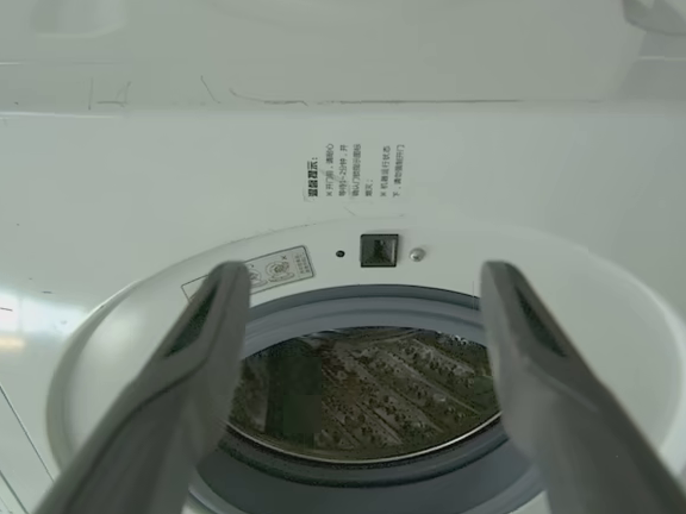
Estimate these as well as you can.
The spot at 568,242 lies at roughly 31.5cm from the camera.
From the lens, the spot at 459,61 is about 30.5cm away.
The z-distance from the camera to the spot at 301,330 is 38.1cm.
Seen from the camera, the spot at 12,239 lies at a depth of 30.6cm.
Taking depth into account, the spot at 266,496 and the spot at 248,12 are 42.9cm apart.
